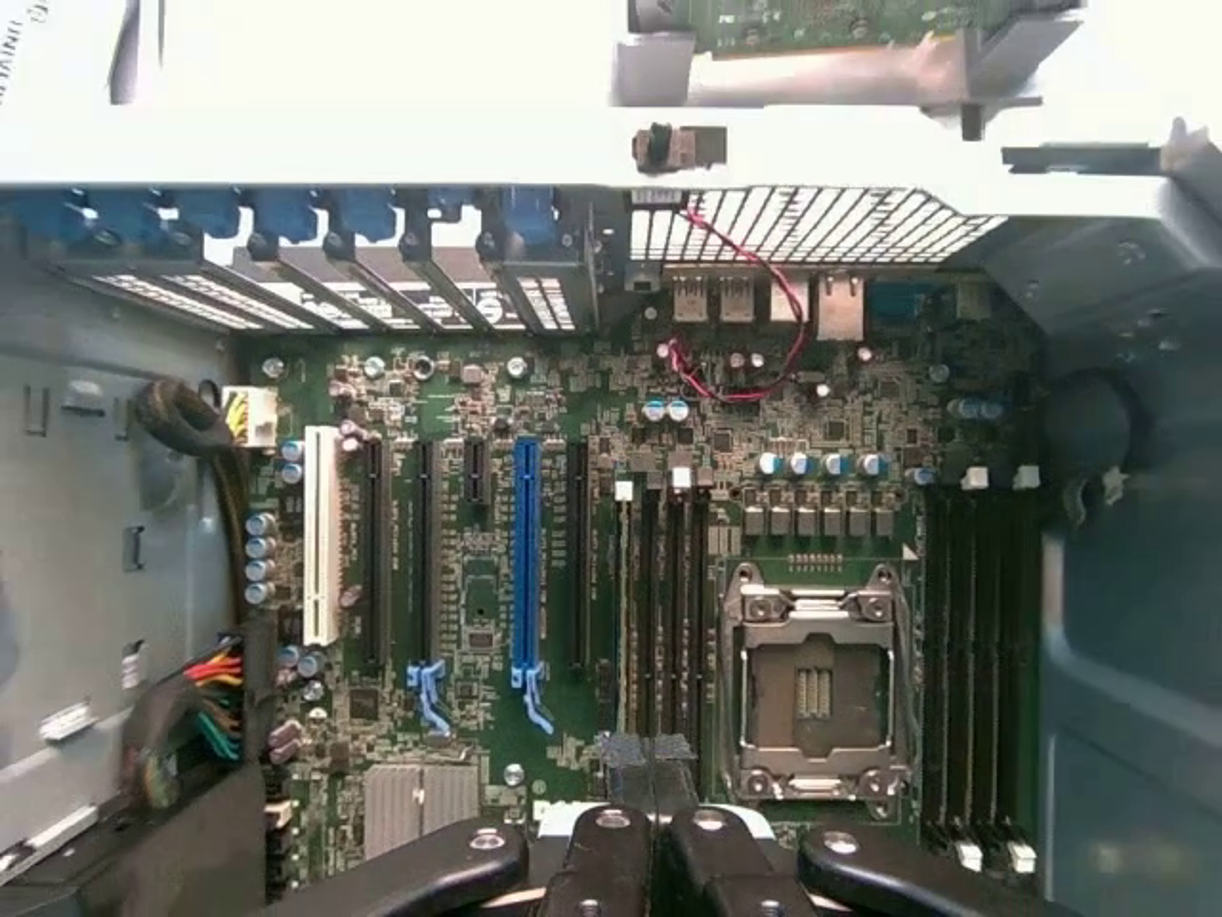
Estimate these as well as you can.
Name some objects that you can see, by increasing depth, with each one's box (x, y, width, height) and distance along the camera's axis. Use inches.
multicolored wire bundle: [185, 646, 57, 114]; 10.8 in
green circuit board: [242, 279, 797, 607]; 11.4 in
white expansion slot: [304, 426, 38, 220]; 11.6 in
blue expansion slot: [510, 437, 44, 299]; 11.6 in
black memory slot: [412, 439, 25, 222]; 11.8 in
black memory slot: [359, 439, 32, 228]; 11.8 in
black memory slot: [565, 439, 27, 235]; 11.8 in
black memory slot: [922, 491, 29, 342]; 11.9 in
black memory slot: [972, 491, 36, 336]; 11.9 in
black memory slot: [999, 493, 42, 332]; 12.0 in
black memory slot: [947, 495, 31, 330]; 12.0 in
black memory slot: [685, 491, 23, 308]; 12.0 in
red wire: [668, 210, 142, 193]; 12.0 in
black memory slot: [659, 495, 30, 239]; 12.0 in
black memory slot: [615, 501, 25, 229]; 12.0 in
black memory slot: [634, 487, 27, 250]; 12.0 in

